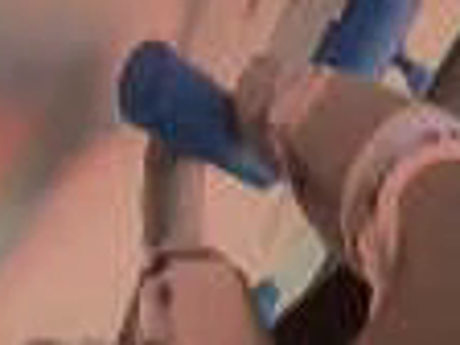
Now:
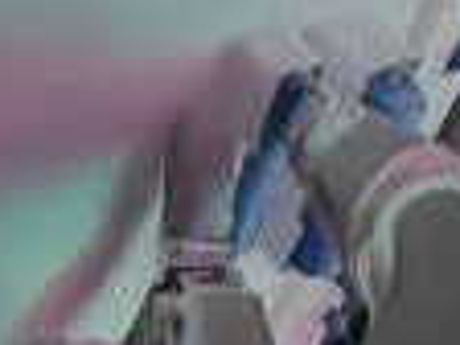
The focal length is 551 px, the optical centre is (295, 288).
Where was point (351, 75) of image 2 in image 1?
out of view
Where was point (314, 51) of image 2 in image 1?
out of view
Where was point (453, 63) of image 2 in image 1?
out of view
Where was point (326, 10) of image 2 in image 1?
out of view
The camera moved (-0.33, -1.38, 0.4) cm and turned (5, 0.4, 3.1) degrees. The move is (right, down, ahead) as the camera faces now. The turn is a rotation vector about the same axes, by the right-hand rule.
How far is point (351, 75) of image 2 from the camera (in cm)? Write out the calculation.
Same point in image 1: out of view, so can't triangulate
Depth by eye ~ 13.8 cm
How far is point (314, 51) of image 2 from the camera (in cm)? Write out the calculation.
Same point in image 1: out of view, so can't triangulate
Depth by eye ~ 13.4 cm
